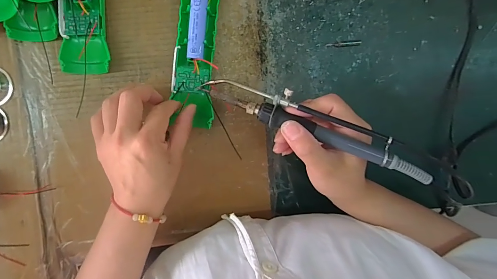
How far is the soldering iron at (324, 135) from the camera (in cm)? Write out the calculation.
Opposite edges: (198, 89), (429, 174)
Real size across the line of sight ≈ 22.0 cm
Size in the image = √((429 - 198)² + (174 - 89)²) = 246 px
Focal length ≈ 290 px
Distance from the camera = focal length · real size / size in the image = 290 · 22.0 / 246 = 25.9 cm
